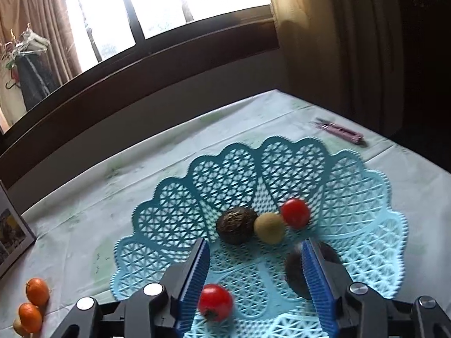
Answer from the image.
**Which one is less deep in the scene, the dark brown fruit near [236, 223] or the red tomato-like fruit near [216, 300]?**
The red tomato-like fruit.

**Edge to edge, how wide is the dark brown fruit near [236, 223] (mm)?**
33 mm.

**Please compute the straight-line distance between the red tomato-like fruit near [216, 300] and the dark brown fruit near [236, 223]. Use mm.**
71 mm.

